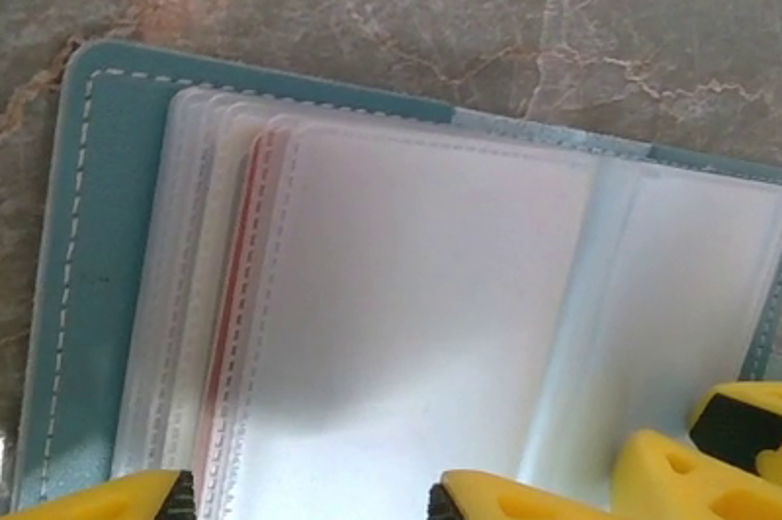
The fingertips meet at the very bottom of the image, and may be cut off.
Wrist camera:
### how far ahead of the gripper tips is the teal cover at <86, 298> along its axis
About 19 millimeters

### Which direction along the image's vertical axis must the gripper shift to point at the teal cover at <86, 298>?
Up

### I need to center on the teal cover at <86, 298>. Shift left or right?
Left

